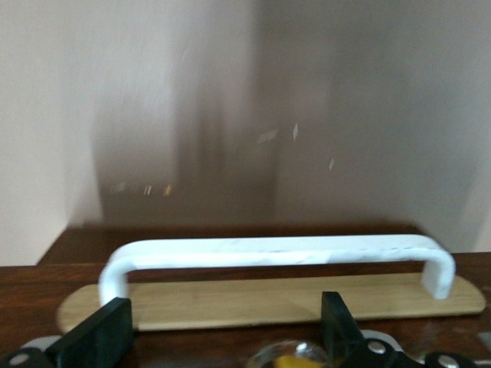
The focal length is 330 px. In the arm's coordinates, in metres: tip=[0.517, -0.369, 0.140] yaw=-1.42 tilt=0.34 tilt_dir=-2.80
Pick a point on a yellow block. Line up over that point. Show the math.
Yellow block: pixel (302, 363)
Going straight down, the gripper lands at: (225, 300)
Gap right in the picture ≈ 0.034 m
Gap up in the picture ≈ -0.010 m
Picture right, in the arm's axes = (cos(yaw), sin(yaw)) = (cos(-1.42), sin(-1.42)) = (0.150, -0.989)
Picture up, in the arm's axes = (-sin(yaw), cos(yaw)) = (0.989, 0.150)
Move = gap right · picture right + gap up · picture up = 0.034 · (0.150, -0.989) + (-0.010) · (0.989, 0.150) = (-0.005, -0.035) m
New position = tip + move = (0.517, -0.369) + (-0.005, -0.035) = (0.512, -0.404) m
Distance to move = √((-0.005)² + (-0.035)²) = 0.035 m
Lined up before the move (within 0.02 m)? 0.035 ≥ 0.02, so no
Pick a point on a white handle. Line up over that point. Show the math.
White handle: pixel (229, 252)
Going straight down, the gripper lands at: (225, 300)
Gap right in the picture ≈ 0.003 m
Gap up in the picture ≈ 0.036 m
Picture right, in the arm's axes = (cos(yaw), sin(yaw)) = (cos(-1.42), sin(-1.42)) = (0.150, -0.989)
Picture up, in the arm's axes = (-sin(yaw), cos(yaw)) = (0.989, 0.150)
Move = gap right · picture right + gap up · picture up = 0.003 · (0.150, -0.989) + 0.036 · (0.989, 0.150) = (0.036, 0.002) m
New position = tip + move = (0.517, -0.369) + (0.036, 0.002) = (0.553, -0.367) m
Distance to move = √(0.036² + 0.002²) = 0.036 m
Lined up before the move (within 0.02 m)? 0.036 ≥ 0.02, so no
